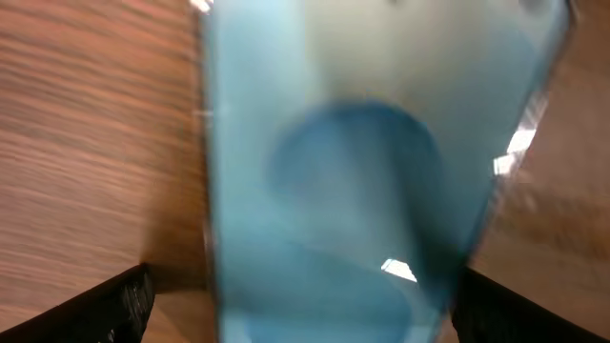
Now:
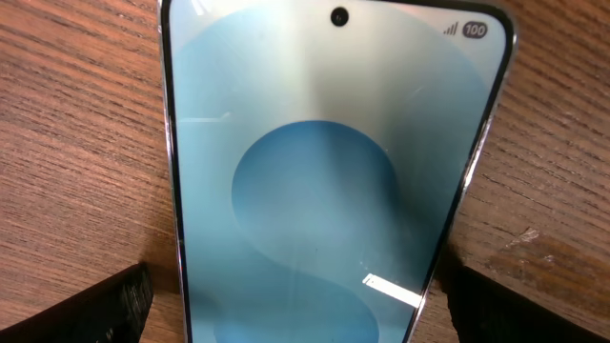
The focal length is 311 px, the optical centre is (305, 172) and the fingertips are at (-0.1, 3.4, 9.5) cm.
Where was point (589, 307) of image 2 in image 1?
[580, 251]
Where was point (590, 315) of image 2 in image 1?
[581, 258]
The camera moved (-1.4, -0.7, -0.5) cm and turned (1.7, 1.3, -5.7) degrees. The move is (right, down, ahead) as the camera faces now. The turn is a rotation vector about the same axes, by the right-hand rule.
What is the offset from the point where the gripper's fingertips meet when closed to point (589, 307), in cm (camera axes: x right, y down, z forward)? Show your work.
Same point in image 1: (580, 251)
Lens distortion: small
With the camera's turn undone = (580, 251) rotated by (-1.7, -1.3, 5.7) degrees = (561, 286)
Parallax in x = 561 - 589 = -28 px
Pixels from centre = 561 - 305 = 256 px
Depth = (focal length * move right - pixels from centre * move ahead) / parallax = (311 * (-1.4) - 256 * (-0.5)) / (-28) = (-435.4 - (-128)) / (-28) = -307.4 / (-28) = 11.0 cm
Right of the camera: about 10.2 cm
Down from the camera: about 4.8 cm
Offset = (right, down, depth) - fingertips = (10.2, 4.8, 11.0) - (-0.1, 3.4, 9.5) = (10.3, 1.4, 1.5) cm
Would closing now pinch that exact spot? no
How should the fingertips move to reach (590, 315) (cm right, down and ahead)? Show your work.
Same point in image 1: (581, 258)
Lens distortion: small
With the camera's turn undone = (581, 258) rotated by (-1.7, -1.3, 5.7) degrees = (561, 293)
Parallax in x = 561 - 590 = -29 px
Pixels from centre = 561 - 305 = 256 px
Depth = (focal length * move right - pixels from centre * move ahead) / parallax = (311 * (-1.4) - 256 * (-0.5)) / (-29) = (-435.4 - (-128)) / (-29) = -307.4 / (-29) = 10.6 cm
Right of the camera: about 9.9 cm
Down from the camera: about 5.0 cm
Offset = (right, down, depth) - fingertips = (9.9, 5.0, 10.6) - (-0.1, 3.4, 9.5) = (10.0, 1.6, 1.1) cm
Would closing now pinch that exact spot? no
